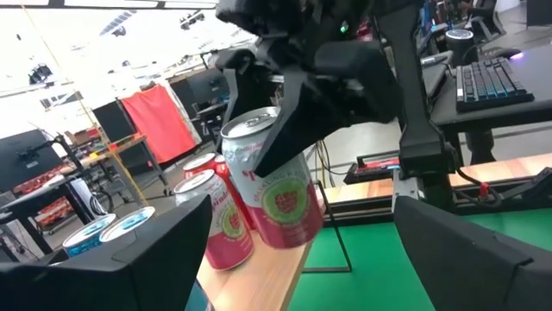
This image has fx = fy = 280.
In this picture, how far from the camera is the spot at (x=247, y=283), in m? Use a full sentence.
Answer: The camera is separated from the spot at (x=247, y=283) by 0.325 m.
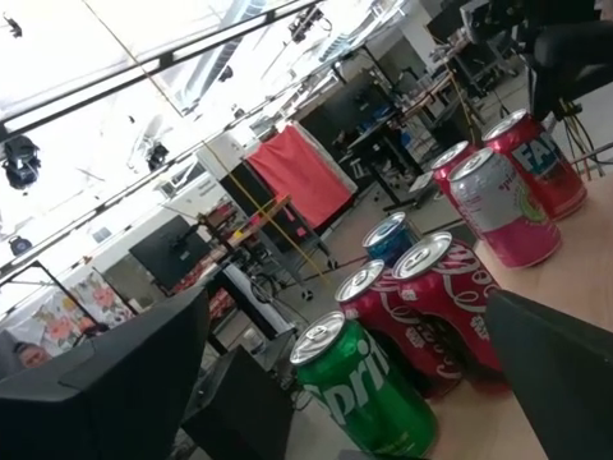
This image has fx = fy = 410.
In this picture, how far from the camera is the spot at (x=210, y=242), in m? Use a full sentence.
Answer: The camera is separated from the spot at (x=210, y=242) by 3.605 m.
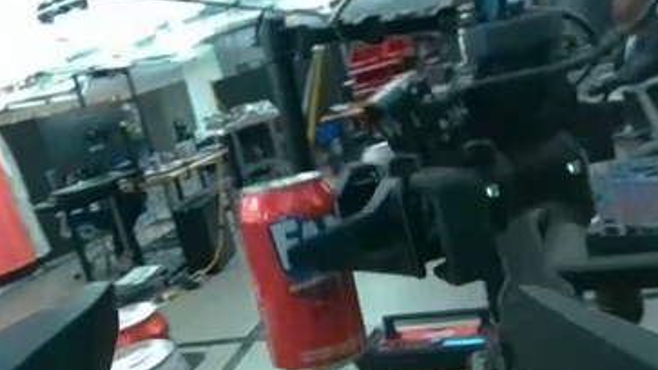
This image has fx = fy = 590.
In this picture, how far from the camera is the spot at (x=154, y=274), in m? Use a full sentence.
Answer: The camera is separated from the spot at (x=154, y=274) by 4.056 m.
